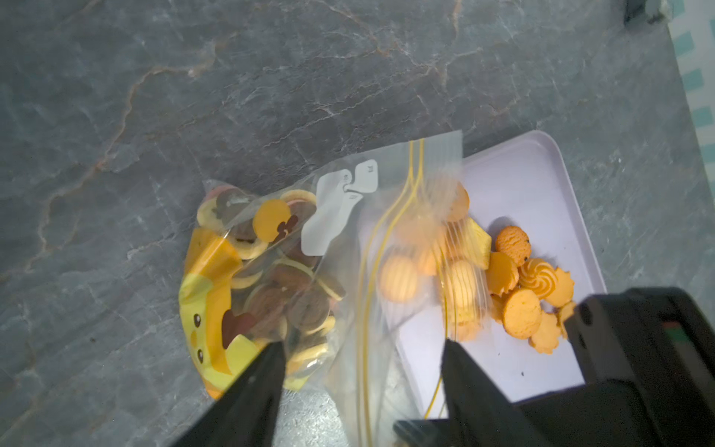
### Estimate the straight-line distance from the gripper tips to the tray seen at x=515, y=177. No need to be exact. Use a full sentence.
The tray sits 28 cm from the gripper's fingertips.

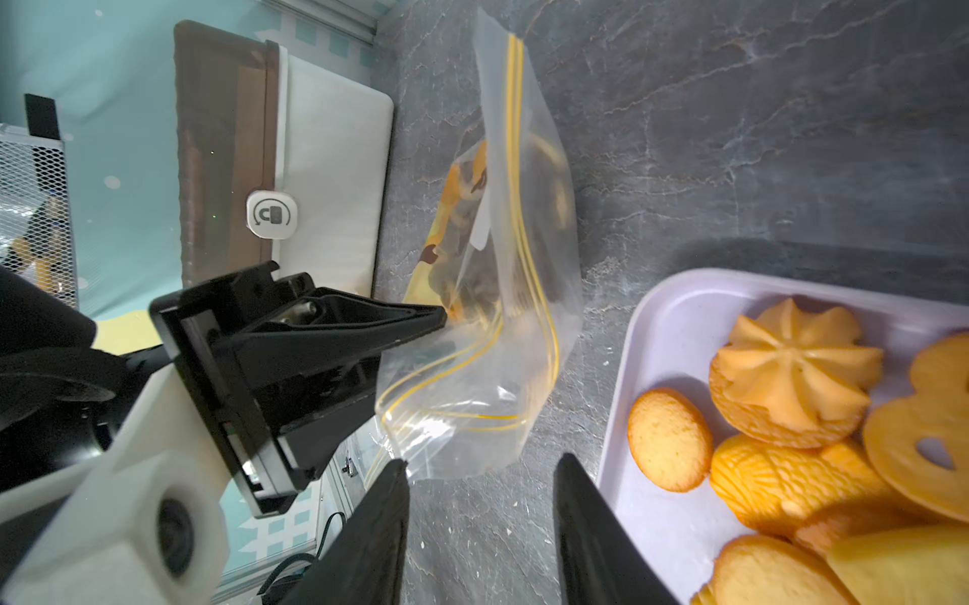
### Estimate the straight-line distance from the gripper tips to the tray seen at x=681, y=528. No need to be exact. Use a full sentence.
The tray sits 13 cm from the gripper's fingertips.

